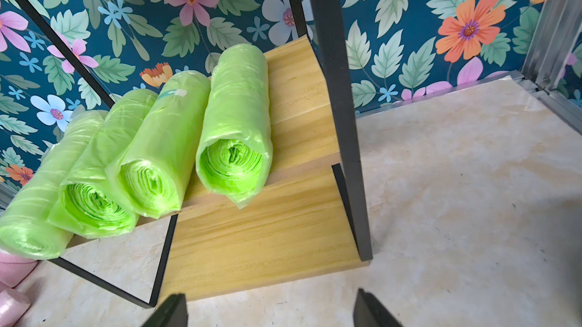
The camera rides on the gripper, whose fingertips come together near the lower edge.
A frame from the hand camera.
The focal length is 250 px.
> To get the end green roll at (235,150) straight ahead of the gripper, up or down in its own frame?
The gripper should go up.
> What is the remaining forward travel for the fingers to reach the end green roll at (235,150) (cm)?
About 9.2 centimeters along the axis.
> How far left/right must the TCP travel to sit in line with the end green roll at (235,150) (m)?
0.020 meters left, approximately.
